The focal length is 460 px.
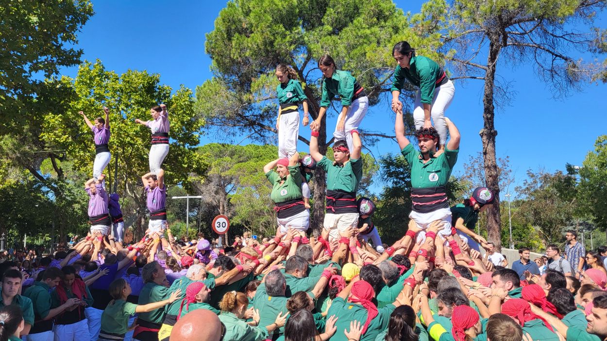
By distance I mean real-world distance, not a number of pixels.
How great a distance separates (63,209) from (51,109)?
57.4 ft

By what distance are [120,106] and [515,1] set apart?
55.8 ft

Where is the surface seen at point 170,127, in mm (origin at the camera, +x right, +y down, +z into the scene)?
(-6413, -2087, 22453)

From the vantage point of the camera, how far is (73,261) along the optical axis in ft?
24.1

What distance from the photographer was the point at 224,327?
10.4 ft

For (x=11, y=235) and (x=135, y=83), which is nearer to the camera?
(x=135, y=83)

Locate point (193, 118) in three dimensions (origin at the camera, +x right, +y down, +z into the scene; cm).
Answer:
(-567, -269, 2406)

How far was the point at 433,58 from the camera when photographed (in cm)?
1251

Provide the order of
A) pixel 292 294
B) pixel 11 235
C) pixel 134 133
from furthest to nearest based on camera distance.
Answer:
pixel 11 235, pixel 134 133, pixel 292 294

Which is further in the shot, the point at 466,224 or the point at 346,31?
the point at 346,31

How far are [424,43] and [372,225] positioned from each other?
22.5ft

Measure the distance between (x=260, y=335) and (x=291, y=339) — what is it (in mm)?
403

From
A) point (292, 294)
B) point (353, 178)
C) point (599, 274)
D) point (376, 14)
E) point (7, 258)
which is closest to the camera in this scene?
point (292, 294)

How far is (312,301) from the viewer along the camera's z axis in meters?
4.23

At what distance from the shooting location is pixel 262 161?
36.4m

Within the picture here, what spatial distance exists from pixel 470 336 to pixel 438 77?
12.8ft

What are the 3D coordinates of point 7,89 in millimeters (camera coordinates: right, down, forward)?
(-6540, -1778, 10258)

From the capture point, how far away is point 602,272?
19.0ft

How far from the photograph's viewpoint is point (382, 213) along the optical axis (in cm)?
2141

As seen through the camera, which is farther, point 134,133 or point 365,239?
point 134,133

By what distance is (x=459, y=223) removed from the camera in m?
6.85

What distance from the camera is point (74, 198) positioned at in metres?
26.6

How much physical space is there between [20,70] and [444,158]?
8755mm
